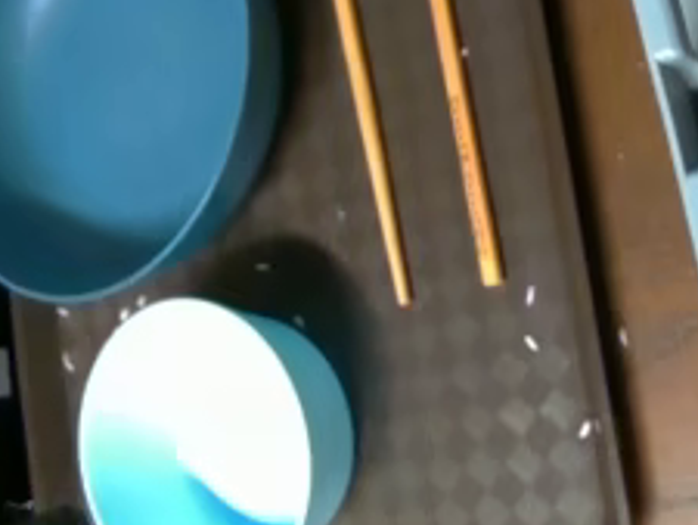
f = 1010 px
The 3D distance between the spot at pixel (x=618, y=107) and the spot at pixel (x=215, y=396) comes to 214 mm.
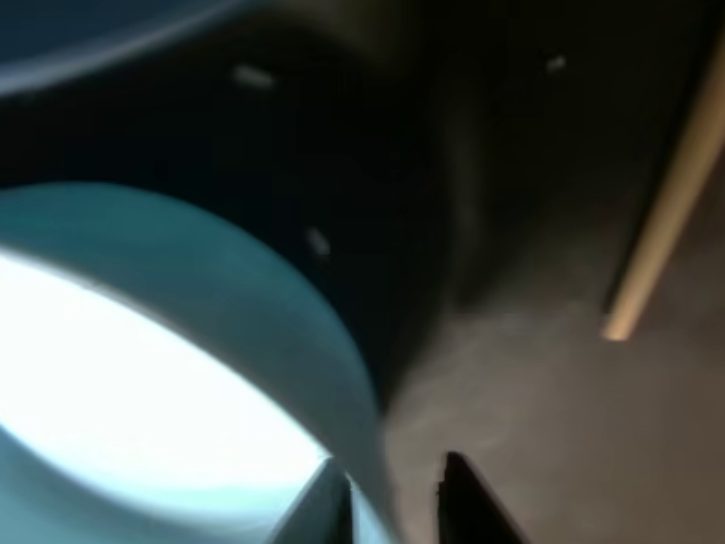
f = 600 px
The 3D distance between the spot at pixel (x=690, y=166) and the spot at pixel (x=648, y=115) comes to 11 mm.
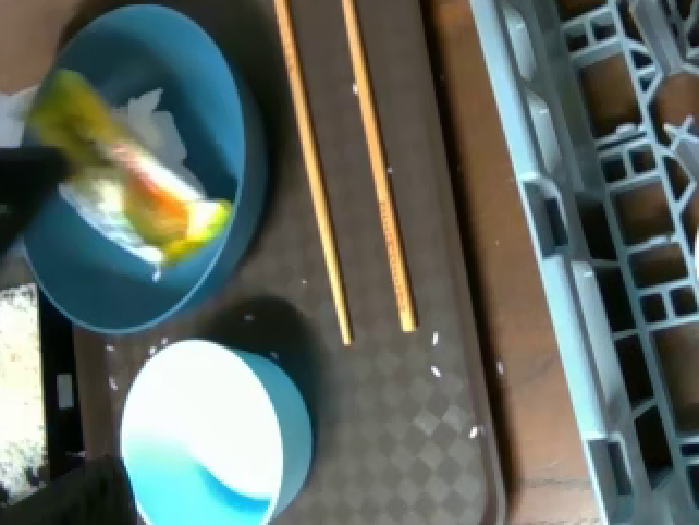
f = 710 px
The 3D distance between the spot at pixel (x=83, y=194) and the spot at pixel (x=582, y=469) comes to 340 mm.
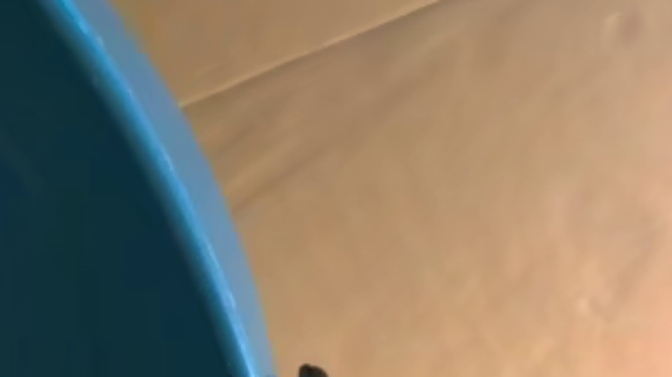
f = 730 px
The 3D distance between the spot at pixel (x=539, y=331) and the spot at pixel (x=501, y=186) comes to 101 mm.
